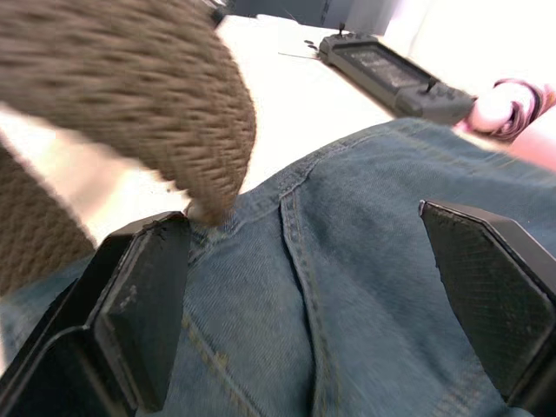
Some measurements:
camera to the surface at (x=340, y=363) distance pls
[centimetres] 14.9 centimetres.
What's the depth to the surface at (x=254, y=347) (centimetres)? 14.4 centimetres.
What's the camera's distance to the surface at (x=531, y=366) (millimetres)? 62 millimetres.
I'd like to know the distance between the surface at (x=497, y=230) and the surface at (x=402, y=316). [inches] 4.4 inches.
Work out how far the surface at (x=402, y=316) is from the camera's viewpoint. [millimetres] 169 millimetres.
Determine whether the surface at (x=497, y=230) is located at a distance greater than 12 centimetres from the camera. No.
